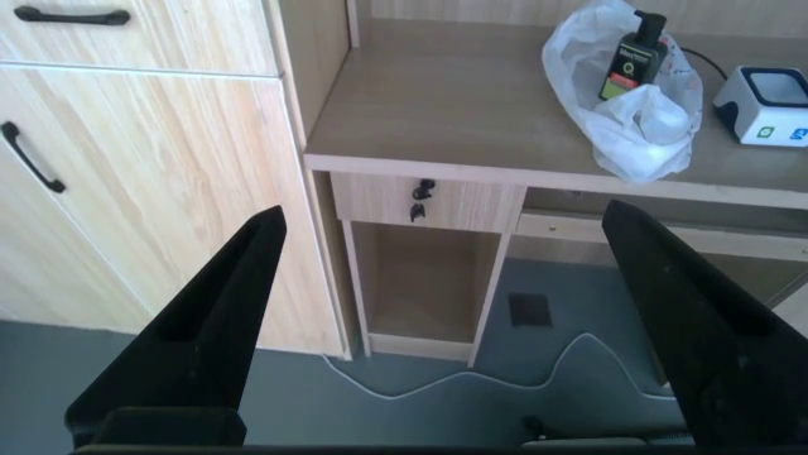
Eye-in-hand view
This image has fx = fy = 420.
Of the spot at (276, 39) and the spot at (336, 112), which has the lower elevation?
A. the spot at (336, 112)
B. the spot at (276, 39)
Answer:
A
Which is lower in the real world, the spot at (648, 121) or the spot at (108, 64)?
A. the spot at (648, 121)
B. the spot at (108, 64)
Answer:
A
